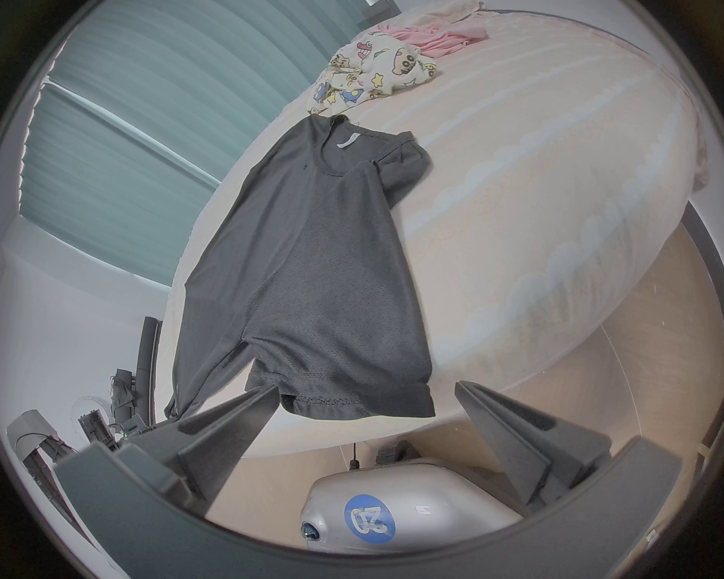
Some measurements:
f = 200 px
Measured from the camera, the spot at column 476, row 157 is 114 mm away.
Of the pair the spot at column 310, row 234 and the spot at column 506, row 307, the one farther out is the spot at column 310, row 234.
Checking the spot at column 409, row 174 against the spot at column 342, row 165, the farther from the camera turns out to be the spot at column 342, row 165.
